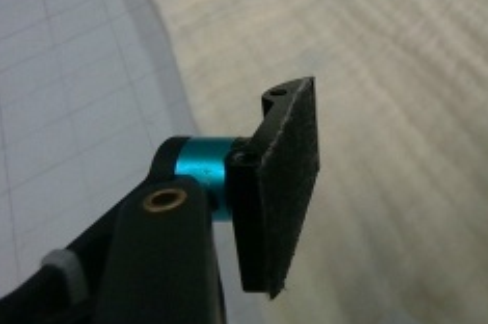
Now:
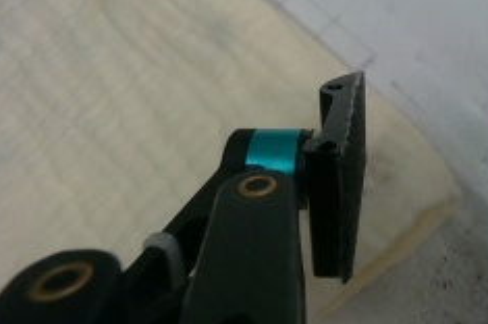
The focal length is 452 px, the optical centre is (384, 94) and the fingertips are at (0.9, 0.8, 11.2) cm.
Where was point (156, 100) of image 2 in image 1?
[475, 24]
